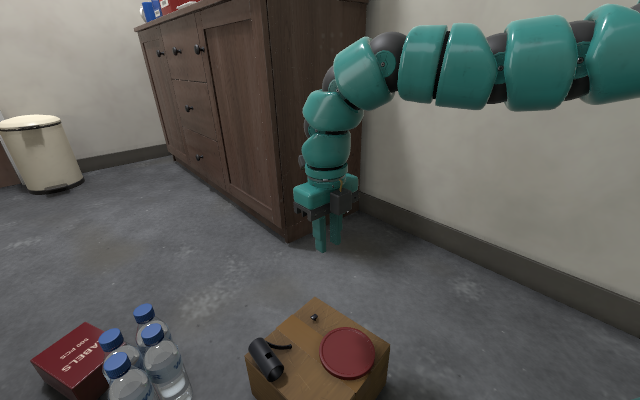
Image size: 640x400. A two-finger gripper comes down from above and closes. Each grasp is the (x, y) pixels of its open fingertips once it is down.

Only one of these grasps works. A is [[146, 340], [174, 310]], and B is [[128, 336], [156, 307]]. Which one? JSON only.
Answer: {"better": "B", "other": "slips"}

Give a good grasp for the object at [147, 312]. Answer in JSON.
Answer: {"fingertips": [[131, 329], [161, 314]]}

